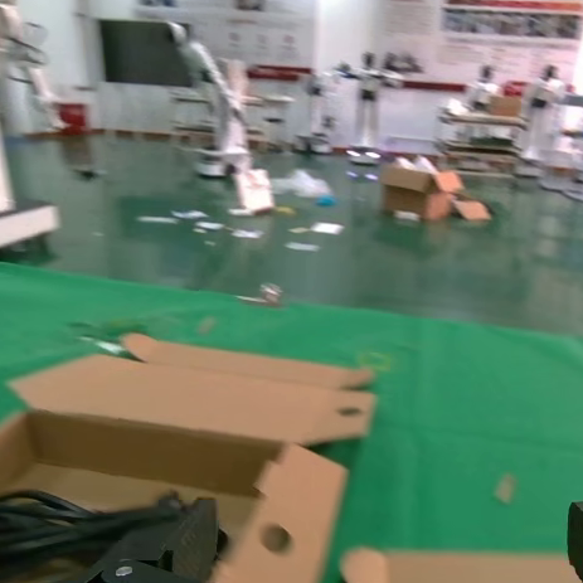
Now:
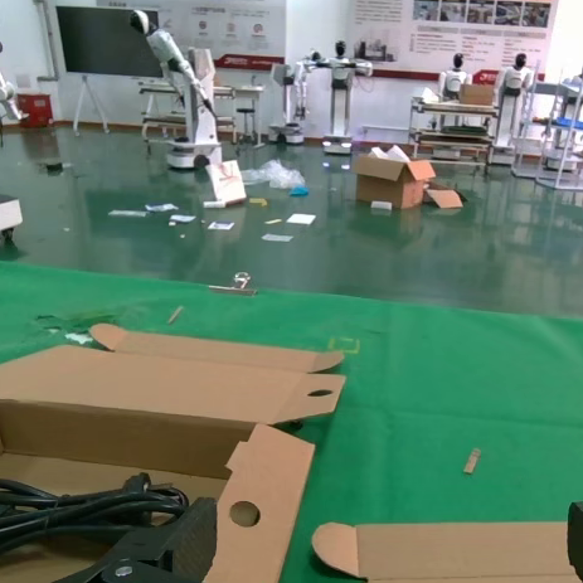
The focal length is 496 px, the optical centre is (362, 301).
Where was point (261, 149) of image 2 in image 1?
[288, 158]
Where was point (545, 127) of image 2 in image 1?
[574, 139]
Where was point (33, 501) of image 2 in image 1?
[65, 515]
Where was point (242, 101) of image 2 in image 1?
[270, 111]
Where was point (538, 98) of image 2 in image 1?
[567, 110]
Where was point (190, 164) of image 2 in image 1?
[219, 172]
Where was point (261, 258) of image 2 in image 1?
[286, 266]
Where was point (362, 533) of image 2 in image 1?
[392, 560]
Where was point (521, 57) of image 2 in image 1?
[551, 68]
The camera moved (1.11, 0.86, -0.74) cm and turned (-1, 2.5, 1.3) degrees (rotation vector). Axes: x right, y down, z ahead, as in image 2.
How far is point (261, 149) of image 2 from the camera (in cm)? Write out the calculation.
Match in image 1: (288, 158)
Lens distortion: small
Without the rotation = (288, 158) rotated by (1, -2.5, -1.3) degrees = (262, 149)
Disparity in x = 262 - 261 = 1 px, too small to triangulate
Depth ≈ 603.0 cm
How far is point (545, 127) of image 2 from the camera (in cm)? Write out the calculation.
Match in image 1: (574, 139)
Lens distortion: small
Without the rotation = (574, 139) rotated by (1, -2.5, -1.3) degrees = (546, 128)
Disparity in x = 546 - 545 = 1 px, too small to triangulate
Depth ≈ 550.7 cm
